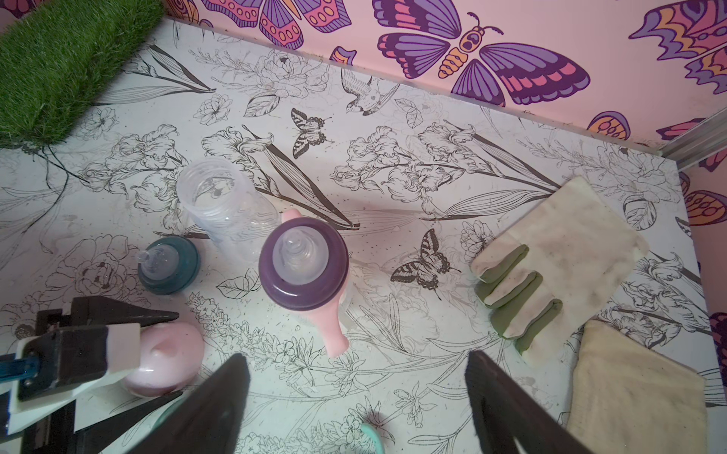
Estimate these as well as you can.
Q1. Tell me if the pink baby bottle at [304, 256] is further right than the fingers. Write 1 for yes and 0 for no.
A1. 0

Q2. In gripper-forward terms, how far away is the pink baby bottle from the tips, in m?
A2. Still 0.088 m.

